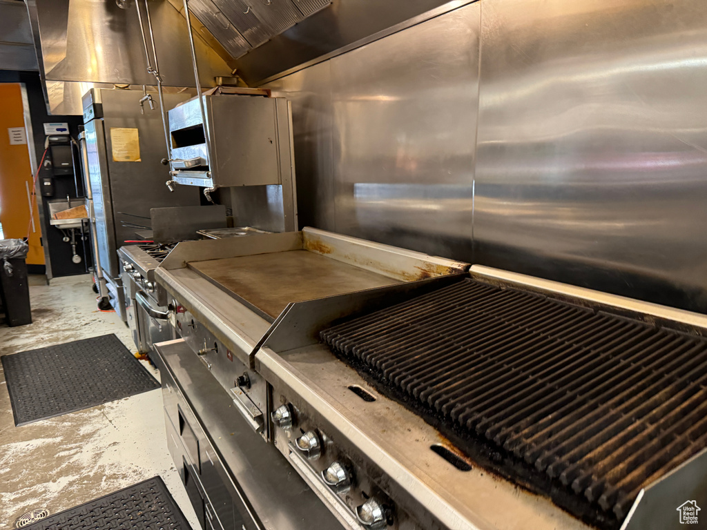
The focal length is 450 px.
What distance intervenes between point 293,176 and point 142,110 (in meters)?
1.71

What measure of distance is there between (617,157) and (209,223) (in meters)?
2.74

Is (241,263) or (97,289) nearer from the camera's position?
(241,263)

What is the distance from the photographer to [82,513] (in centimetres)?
205

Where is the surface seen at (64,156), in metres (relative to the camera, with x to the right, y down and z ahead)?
(-3.77, -1.41, 5.92)

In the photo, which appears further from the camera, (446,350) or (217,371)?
(217,371)

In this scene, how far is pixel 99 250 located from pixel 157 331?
71.6 inches

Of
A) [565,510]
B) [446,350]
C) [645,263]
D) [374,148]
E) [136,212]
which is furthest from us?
[136,212]

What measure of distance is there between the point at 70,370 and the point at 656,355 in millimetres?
3876

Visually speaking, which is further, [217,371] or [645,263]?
[217,371]

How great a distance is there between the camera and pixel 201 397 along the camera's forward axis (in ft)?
5.99

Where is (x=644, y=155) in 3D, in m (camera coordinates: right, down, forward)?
(0.80, -0.30, 1.25)

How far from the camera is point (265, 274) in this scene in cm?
200

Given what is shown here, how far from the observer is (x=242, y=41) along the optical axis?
3205 millimetres

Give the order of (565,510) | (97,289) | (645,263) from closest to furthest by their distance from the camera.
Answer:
(565,510) < (645,263) < (97,289)

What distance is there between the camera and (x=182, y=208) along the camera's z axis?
321 cm

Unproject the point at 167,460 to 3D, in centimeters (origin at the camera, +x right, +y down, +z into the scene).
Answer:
(-100, 105, 245)

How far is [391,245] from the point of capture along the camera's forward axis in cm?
227

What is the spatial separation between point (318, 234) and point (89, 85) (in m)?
2.72

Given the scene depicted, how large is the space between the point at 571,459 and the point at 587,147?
1.03 meters

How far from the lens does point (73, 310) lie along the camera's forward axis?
16.3 ft

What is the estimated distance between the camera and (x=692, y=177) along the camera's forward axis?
46.0 inches

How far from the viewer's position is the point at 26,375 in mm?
3451
